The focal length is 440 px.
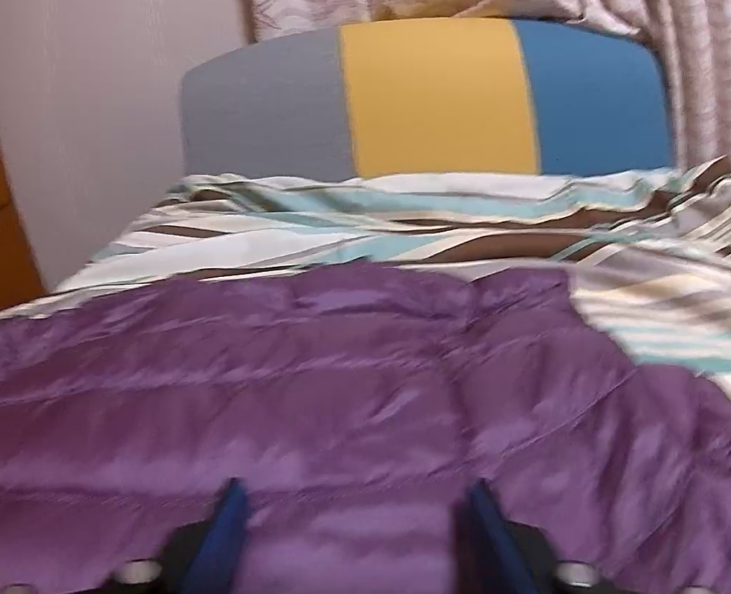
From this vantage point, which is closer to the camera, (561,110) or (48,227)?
(561,110)

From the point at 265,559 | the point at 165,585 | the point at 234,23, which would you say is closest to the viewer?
the point at 165,585

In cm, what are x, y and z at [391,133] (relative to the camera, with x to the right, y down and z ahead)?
(5.2, -32.4, 83.2)

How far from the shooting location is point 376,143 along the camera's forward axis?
2.746ft

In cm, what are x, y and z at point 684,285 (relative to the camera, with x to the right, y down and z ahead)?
(23.9, -2.0, 27.2)

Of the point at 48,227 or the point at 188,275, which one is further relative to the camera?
the point at 48,227

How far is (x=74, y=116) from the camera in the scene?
1.106m

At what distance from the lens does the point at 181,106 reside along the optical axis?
85.6cm

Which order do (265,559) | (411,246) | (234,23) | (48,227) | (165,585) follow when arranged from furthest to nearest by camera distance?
(48,227) > (234,23) > (411,246) > (265,559) > (165,585)

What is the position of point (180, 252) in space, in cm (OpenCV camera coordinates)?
(-23.4, -6.4, 53.6)

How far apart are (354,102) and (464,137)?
8.78 inches

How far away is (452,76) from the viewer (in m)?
0.803

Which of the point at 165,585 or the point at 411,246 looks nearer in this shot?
the point at 165,585

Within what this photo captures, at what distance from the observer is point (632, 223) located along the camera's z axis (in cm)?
69.2

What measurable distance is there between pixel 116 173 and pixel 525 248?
1.279m

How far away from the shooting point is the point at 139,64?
3.418 feet

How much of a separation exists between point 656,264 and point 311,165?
27.17 inches

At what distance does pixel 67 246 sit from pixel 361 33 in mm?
1205

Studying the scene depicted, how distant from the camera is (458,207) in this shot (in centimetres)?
78.7

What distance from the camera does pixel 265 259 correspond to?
50.3cm

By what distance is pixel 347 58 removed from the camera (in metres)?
0.813

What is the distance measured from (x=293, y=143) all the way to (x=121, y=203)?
737 mm

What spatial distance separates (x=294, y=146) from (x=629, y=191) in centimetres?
67.1
